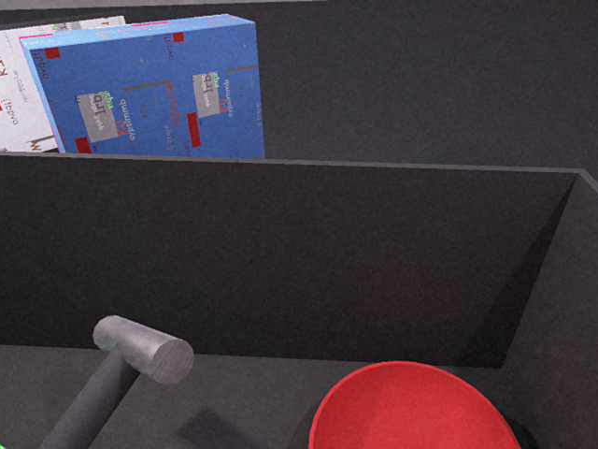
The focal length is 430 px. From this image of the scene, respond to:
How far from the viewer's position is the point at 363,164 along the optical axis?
30.7 centimetres

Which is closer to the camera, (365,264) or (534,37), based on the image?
(365,264)

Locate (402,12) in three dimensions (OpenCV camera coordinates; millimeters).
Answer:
(540, -1105, 2214)

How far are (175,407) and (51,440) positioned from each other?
0.457 feet

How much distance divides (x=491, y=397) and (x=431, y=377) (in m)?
0.07

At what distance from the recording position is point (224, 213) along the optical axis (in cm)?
33.9

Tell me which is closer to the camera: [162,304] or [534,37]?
[162,304]

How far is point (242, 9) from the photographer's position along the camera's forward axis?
2.29 metres

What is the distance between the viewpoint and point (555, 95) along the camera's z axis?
110.1 cm

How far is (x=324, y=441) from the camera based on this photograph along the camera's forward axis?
0.33m

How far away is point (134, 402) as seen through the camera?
0.40 meters

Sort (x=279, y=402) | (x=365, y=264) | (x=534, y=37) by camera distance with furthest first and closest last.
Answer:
(x=534, y=37), (x=279, y=402), (x=365, y=264)

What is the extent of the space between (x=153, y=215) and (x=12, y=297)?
18.5cm

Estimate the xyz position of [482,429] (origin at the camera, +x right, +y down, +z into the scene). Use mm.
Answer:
(148, 165, 338)

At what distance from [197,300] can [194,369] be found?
0.258ft

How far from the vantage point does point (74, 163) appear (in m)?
0.33

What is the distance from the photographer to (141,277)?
38.6 centimetres
